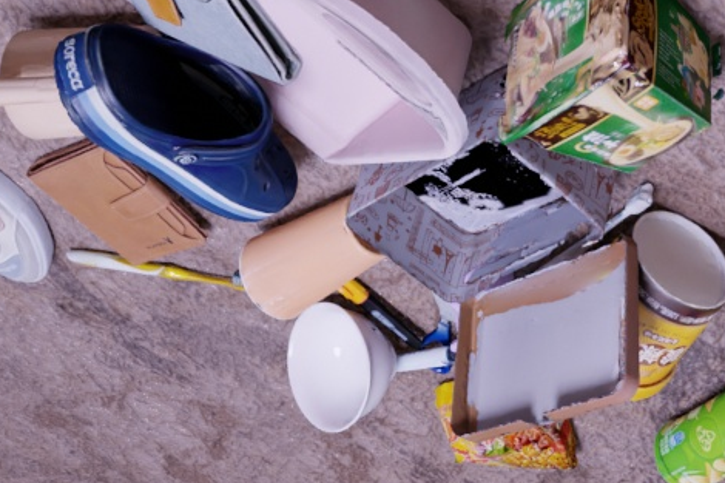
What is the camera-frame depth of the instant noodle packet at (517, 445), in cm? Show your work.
Edge pixels: (437, 414), (577, 462)
Physical size across the line of sight ≈ 14.3 cm
Size in pixels = √((577 - 437)² + (462 - 414)²) = 148 px
Focal length ≈ 1420 px
Distance from the camera = focal length × physical size / size in pixels = 1420 × 14.3 / 148 = 137.2 cm
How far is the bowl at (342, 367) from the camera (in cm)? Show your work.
Edge pixels: (334, 302), (334, 433)
Physical size across the line of sight ≈ 12.0 cm
Size in pixels = 433 - 302 = 131 px
Distance from the camera = focal length × physical size / size in pixels = 1420 × 12.0 / 131 = 130.1 cm
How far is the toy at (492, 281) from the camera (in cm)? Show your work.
Edge pixels: (532, 261), (451, 348)
Physical size across the line of sight ≈ 10.2 cm
Size in pixels = √((532 - 451)² + (348 - 261)²) = 119 px
Distance from the camera = focal length × physical size / size in pixels = 1420 × 10.2 / 119 = 121.7 cm
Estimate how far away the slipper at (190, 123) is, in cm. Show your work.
Edge pixels: (61, 41), (297, 188)
Physical size across the line of sight ≈ 19.9 cm
Size in pixels = √((297 - 61)² + (188 - 41)²) = 278 px
Distance from the camera = focal length × physical size / size in pixels = 1420 × 19.9 / 278 = 101.6 cm
